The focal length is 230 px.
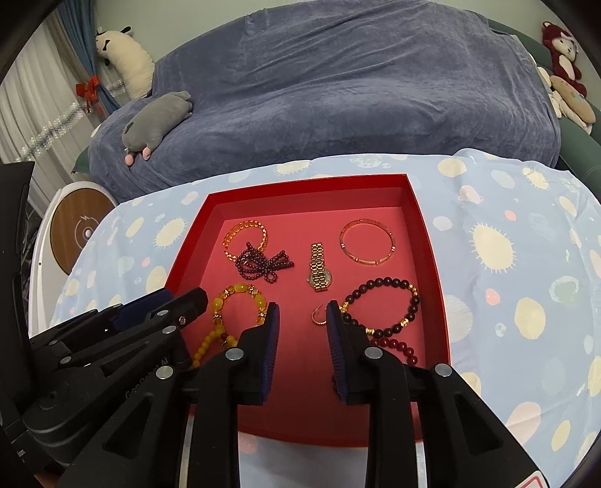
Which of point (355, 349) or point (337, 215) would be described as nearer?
point (355, 349)

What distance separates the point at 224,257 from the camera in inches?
10.58

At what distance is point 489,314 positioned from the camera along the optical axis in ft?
0.518

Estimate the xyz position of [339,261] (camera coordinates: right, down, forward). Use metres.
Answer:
(0.038, 0.008, 0.232)

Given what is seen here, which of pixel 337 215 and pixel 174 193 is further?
pixel 174 193

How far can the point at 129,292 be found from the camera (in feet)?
0.907

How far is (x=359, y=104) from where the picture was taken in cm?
62.0

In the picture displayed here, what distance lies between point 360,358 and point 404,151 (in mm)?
767

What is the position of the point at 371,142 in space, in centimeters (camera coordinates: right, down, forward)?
(22.3, -35.7, 66.7)

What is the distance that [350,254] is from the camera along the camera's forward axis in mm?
232

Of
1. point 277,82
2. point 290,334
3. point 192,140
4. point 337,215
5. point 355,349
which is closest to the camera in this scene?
point 355,349

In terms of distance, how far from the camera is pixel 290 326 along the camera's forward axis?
0.202 meters

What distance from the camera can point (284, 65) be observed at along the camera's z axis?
81.2 cm

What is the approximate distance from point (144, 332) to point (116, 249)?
0.407 metres

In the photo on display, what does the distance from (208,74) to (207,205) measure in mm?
1206

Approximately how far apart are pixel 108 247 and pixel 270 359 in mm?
495

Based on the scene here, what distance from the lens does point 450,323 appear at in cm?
16.7

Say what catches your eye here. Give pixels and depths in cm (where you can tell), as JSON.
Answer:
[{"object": "small gold hoop earring", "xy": [319, 314]}, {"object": "red tray", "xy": [424, 241], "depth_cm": 17.6}]
